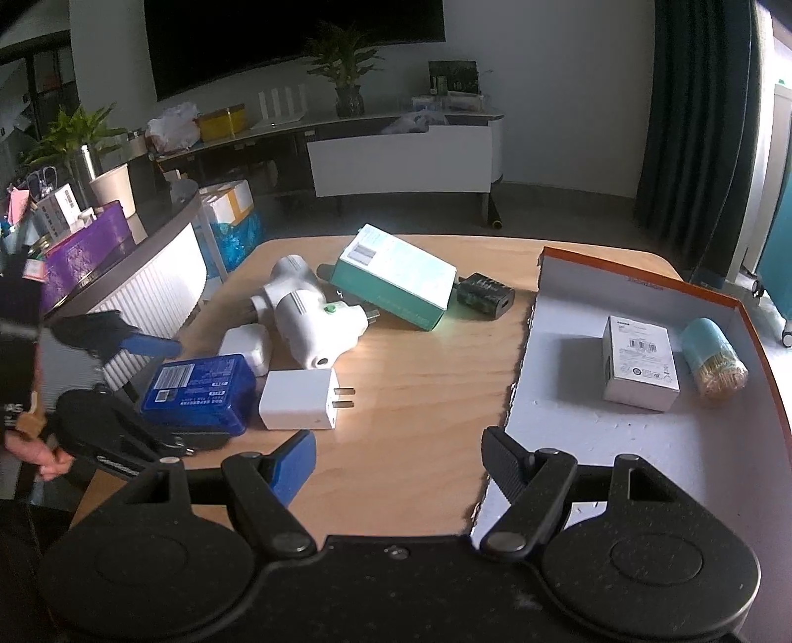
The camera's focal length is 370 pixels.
(1) To tow the white box near <636, 349> further from the centre of the photo, which side of it should the rope be tied to, right or left?
Solution: Right.
(2) In which direction, right or left, would the white box near <636, 349> travel across the frame if it were taken away from the middle?
Solution: Right.
